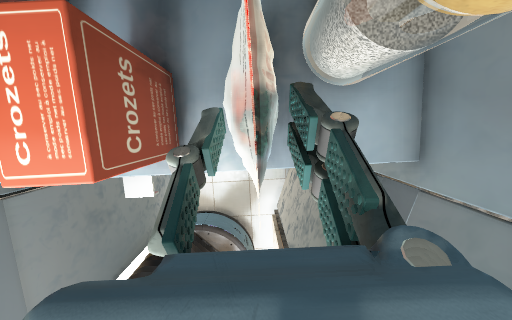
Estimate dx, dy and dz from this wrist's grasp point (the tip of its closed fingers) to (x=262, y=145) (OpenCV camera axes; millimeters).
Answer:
(3, 9, -12)

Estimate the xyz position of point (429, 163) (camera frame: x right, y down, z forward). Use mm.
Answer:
(213, 4, 263)

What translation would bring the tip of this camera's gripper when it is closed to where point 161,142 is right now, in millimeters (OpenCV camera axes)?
(-97, -1, 90)

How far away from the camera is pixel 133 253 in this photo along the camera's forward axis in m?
0.728

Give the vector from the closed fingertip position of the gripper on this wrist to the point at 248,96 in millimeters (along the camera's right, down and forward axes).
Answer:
(-5, -16, -15)

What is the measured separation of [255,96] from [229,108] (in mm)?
57

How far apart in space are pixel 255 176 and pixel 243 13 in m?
0.088

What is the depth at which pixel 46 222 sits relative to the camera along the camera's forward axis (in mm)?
436

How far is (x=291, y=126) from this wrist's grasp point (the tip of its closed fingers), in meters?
0.026

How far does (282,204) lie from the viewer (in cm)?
102.9

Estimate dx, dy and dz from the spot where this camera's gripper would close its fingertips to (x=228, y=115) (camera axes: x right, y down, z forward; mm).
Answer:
(-24, -20, 50)

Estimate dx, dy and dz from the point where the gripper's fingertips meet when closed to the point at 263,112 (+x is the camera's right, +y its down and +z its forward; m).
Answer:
(0.003, -0.008, -0.013)

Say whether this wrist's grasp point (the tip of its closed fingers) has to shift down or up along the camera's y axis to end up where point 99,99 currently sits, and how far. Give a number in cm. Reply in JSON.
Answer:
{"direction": "up", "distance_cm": 2.0}

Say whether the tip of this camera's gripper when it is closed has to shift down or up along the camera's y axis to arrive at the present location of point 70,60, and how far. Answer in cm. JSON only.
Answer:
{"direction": "up", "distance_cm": 3.7}

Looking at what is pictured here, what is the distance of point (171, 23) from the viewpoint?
9.95 inches

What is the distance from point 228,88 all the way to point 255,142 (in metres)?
0.081

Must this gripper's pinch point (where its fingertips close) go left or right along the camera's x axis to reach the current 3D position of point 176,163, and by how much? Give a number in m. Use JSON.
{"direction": "left", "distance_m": 0.035}

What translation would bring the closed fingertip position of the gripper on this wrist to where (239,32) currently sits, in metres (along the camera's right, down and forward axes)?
(-0.010, -0.056, -0.005)

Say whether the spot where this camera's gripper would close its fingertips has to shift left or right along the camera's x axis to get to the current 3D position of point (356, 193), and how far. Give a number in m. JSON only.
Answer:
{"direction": "right", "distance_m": 0.027}

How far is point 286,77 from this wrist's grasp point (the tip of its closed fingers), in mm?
161
